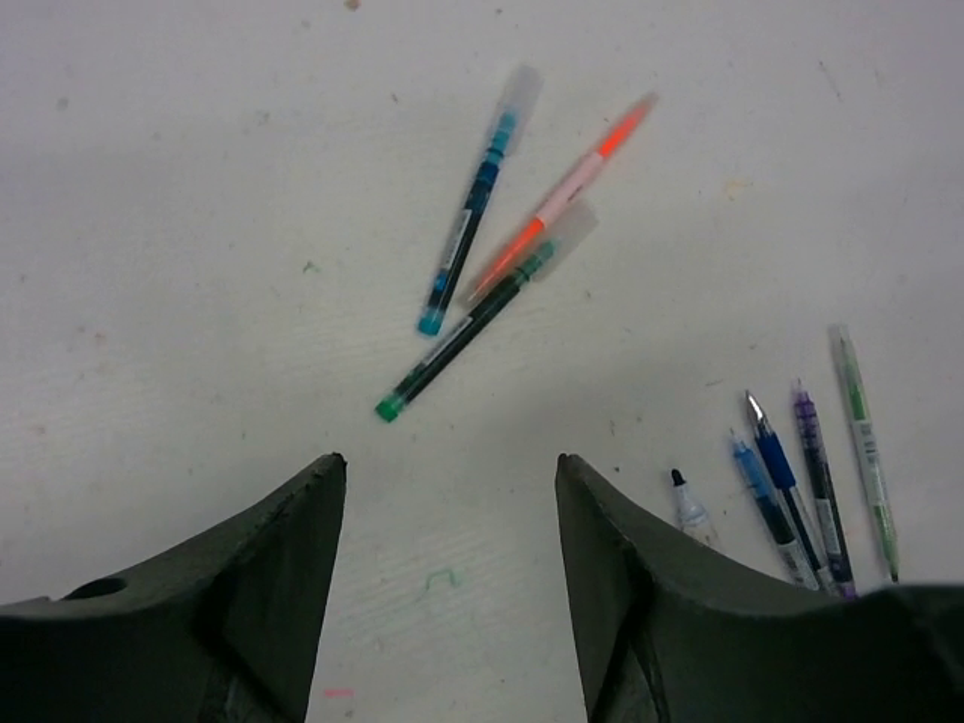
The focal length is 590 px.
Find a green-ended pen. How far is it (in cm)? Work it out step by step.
Position in the image: (577, 222)
Edges: (381, 417), (589, 210)
Size in the image = sqrt((589 - 381)^2 + (417 - 210)^2) = 293 px
Actual size ≈ 13.9 cm
Depth = focal length * actual size / size in the image = 590 * 13.9 / 293 = 28.0 cm
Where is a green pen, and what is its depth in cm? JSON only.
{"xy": [845, 357], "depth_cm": 32.7}
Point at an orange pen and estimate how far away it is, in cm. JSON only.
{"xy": [588, 169], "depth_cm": 28.5}
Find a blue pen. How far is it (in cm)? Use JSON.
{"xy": [523, 86], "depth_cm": 28.7}
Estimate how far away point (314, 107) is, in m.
0.258
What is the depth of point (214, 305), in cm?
24.0
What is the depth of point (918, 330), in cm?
34.7
